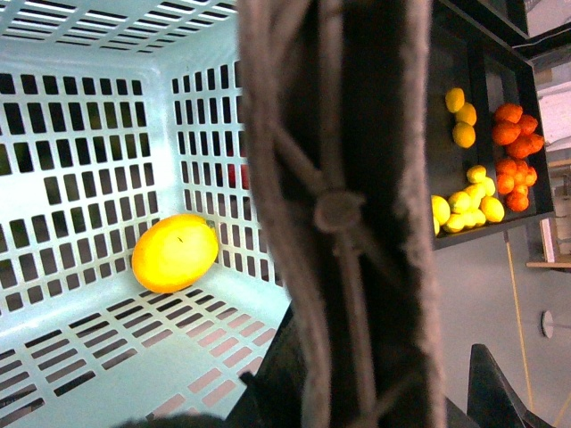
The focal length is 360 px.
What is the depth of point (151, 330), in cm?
28.0
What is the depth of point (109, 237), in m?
0.307
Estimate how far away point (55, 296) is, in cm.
28.6
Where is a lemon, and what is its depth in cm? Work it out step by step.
Position in the image: (173, 252)
Edges: (138, 282), (209, 226)
Span in pixels = √((209 − 138)² + (282 − 226)²) = 90 px
True span ≈ 7.8 cm
Depth = focal length × true span / span in pixels = 360 × 7.8 / 90 = 31.2 cm
